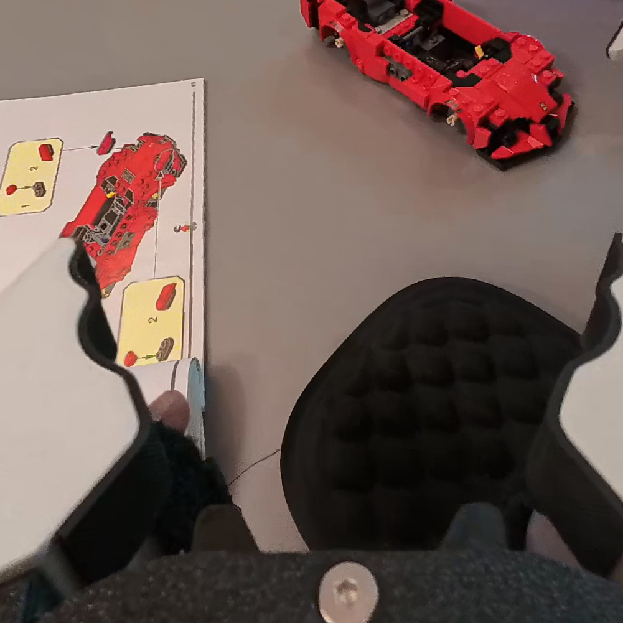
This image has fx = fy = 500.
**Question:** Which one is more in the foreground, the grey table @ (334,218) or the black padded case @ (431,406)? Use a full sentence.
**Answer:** Measured from the camera, the closer of the grey table @ (334,218) and the black padded case @ (431,406) is the black padded case.

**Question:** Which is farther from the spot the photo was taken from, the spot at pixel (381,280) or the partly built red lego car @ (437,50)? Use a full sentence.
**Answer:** Given the spot at pixel (381,280) and the partly built red lego car @ (437,50), the farther one from the lens is the partly built red lego car @ (437,50).

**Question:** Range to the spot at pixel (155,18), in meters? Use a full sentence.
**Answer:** The spot at pixel (155,18) is at a depth of 0.317 m.

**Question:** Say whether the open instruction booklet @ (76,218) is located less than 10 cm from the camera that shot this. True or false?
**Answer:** false

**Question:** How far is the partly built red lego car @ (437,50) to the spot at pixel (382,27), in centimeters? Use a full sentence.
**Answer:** Going straight from the partly built red lego car @ (437,50) to the spot at pixel (382,27) covers 3.6 cm.

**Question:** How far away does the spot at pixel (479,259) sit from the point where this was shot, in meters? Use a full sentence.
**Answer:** The estimated depth of the spot at pixel (479,259) from the camera is 0.229 m.

